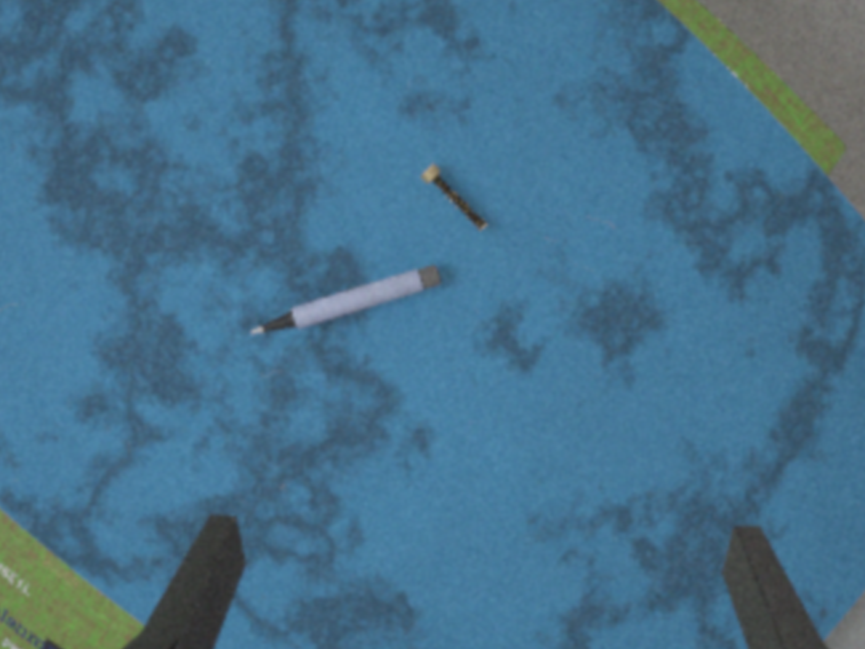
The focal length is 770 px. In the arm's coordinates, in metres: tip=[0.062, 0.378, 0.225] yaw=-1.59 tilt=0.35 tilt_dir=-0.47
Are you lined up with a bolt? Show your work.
Bolt: pixel (453, 198)
Going straight down, the gripper lands at: (406, 345)
Gap right in the picture ≈ 0.022 m
Gap up in the picture ≈ 0.071 m
Picture right, in the arm's axes = (cos(yaw), sin(yaw)) = (cos(-1.59), sin(-1.59)) = (-0.019, -1.000)
Picture up, in the arm's axes = (-sin(yaw), cos(yaw)) = (1.000, -0.019)
Move = gap right · picture right + gap up · picture up = 0.022 · (-0.019, -1.000) + 0.071 · (1.000, -0.019) = (0.071, -0.023) m
Target = tip + move = (0.062, 0.378) + (0.071, -0.023) = (0.133, 0.355) m
Distance to move = √(0.071² + (-0.023)²) = 0.075 m
Lined up (within 0.02 m)? 0.075 ≥ 0.02, so no
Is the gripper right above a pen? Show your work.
Pen: pixel (355, 299)
Going straight down, the gripper lands at: (406, 345)
Gap right in the picture ≈ -0.024 m
Gap up in the picture ≈ 0.024 m
Picture right, in the arm's axes = (cos(yaw), sin(yaw)) = (cos(-1.59), sin(-1.59)) = (-0.019, -1.000)
Picture up, in the arm's axes = (-sin(yaw), cos(yaw)) = (1.000, -0.019)
Move = gap right · picture right + gap up · picture up = -0.024 · (-0.019, -1.000) + 0.024 · (1.000, -0.019) = (0.024, 0.024) m
Target = tip + move = (0.062, 0.378) + (0.024, 0.024) = (0.086, 0.402) m
Distance to move = √(0.024² + 0.024²) = 0.034 m
Lined up (within 0.02 m)? 0.034 ≥ 0.02, so no
